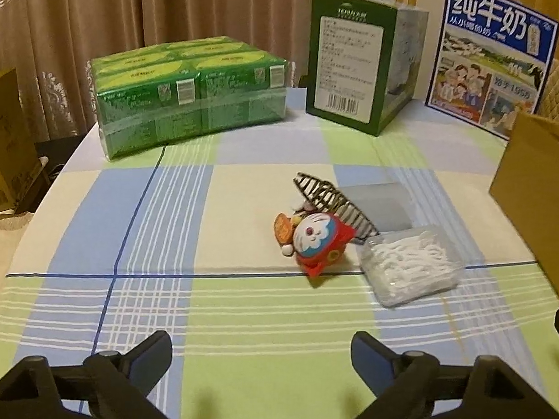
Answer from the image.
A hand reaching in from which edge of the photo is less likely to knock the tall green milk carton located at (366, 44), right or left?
left
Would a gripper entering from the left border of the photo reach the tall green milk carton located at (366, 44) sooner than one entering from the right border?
no
